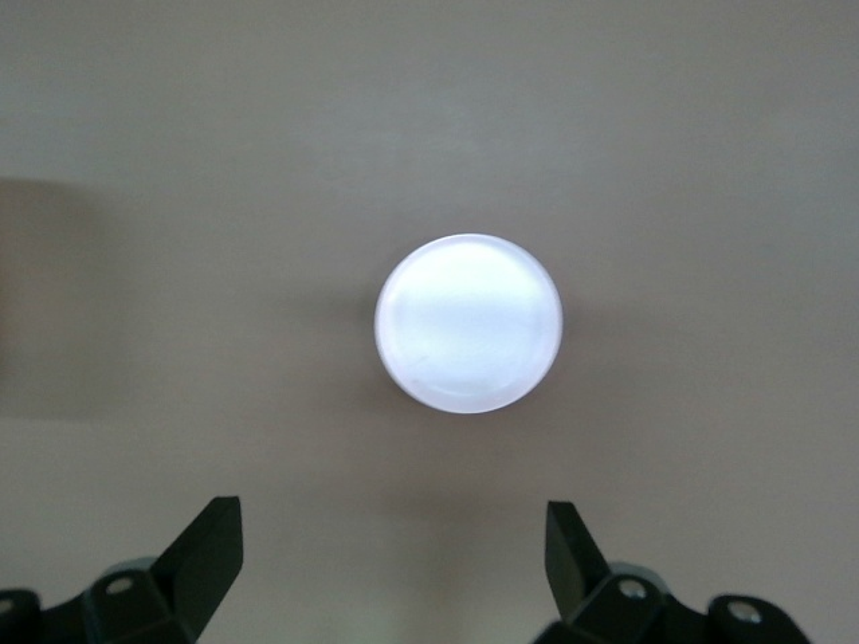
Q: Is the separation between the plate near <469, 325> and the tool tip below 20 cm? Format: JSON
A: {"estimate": false}
